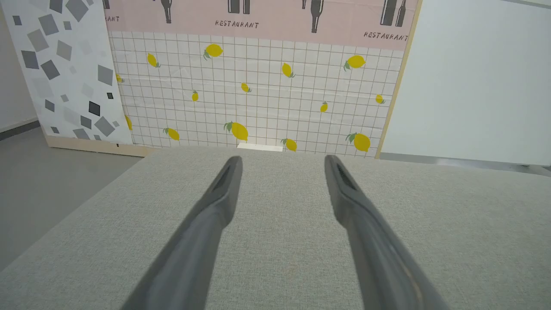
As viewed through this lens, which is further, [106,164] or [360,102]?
[106,164]

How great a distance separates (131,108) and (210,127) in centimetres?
39.4

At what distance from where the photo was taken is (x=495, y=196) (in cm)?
37.1

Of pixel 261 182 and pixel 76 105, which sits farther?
pixel 76 105

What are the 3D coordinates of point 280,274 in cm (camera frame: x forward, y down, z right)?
(23.1, 14.1, 0.7)

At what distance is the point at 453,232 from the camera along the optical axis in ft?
0.944

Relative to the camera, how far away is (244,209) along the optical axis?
0.313m

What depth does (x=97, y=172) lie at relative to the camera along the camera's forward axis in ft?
3.325

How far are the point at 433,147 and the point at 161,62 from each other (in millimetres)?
1433

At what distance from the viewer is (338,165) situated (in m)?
0.102

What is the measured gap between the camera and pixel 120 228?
28.1 cm

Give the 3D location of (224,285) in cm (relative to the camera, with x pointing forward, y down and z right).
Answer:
(22.0, 14.6, -5.3)

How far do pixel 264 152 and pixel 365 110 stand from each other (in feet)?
2.012

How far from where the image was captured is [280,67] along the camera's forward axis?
87.3 cm

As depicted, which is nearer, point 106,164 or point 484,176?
point 484,176

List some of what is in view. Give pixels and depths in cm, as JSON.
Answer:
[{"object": "lemon-patterned panel", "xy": [258, 90], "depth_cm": 92.0}]

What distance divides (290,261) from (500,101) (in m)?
1.406

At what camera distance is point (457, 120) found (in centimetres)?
106.8
